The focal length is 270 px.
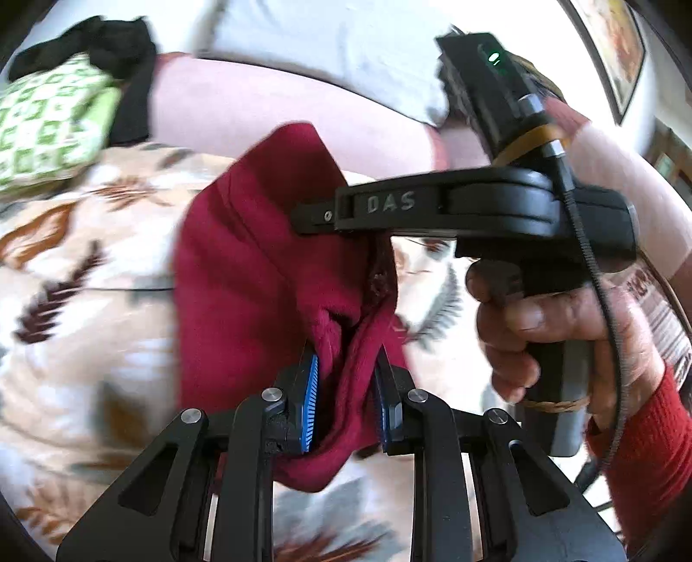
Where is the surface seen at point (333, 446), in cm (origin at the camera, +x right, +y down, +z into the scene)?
(-0.4, 6.6, 9.3)

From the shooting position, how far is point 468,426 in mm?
65

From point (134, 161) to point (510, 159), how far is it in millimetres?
492

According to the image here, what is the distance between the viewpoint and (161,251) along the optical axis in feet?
0.85

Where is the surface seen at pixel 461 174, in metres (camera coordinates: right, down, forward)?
(0.033, -0.030, 0.064)

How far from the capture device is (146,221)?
0.26 meters

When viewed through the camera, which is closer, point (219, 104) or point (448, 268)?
point (219, 104)

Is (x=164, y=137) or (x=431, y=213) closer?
(x=431, y=213)

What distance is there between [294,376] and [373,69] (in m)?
0.67

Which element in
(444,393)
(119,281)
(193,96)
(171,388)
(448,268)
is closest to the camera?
(171,388)

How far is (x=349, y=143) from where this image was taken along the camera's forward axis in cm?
48.5

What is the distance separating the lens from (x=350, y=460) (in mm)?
191

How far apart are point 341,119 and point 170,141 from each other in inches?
12.93

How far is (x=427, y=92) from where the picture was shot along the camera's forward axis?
566 mm

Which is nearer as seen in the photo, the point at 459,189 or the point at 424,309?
the point at 459,189

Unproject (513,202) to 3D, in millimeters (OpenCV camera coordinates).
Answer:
(44, -21, 56)

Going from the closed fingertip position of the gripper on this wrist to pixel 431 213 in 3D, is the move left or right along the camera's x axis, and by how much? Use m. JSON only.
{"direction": "right", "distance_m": 0.025}

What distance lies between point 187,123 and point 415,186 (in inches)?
17.90

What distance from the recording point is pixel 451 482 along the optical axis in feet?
0.14

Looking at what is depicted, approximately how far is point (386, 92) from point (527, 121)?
0.61 meters

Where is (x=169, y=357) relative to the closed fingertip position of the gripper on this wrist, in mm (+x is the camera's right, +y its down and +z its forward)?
(-153, 31, 64)

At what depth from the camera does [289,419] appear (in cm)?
7.1

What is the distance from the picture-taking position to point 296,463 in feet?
0.30

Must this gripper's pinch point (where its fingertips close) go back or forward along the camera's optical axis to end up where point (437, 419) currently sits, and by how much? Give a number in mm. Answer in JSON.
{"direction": "back", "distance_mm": 64}

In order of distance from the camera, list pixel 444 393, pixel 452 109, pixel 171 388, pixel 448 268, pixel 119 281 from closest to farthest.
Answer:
1. pixel 171 388
2. pixel 119 281
3. pixel 444 393
4. pixel 448 268
5. pixel 452 109

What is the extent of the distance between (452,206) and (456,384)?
0.998ft

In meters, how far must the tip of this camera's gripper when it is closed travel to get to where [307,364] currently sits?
0.04
